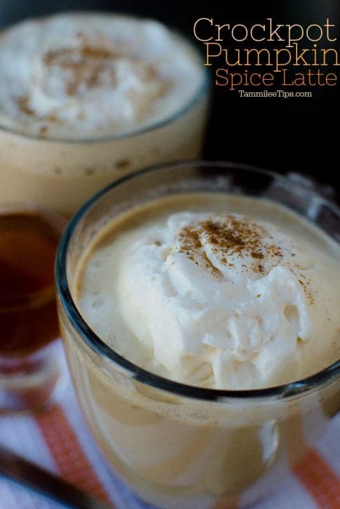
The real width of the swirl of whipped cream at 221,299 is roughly 5.8 cm.
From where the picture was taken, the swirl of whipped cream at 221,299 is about 27.5 cm away.
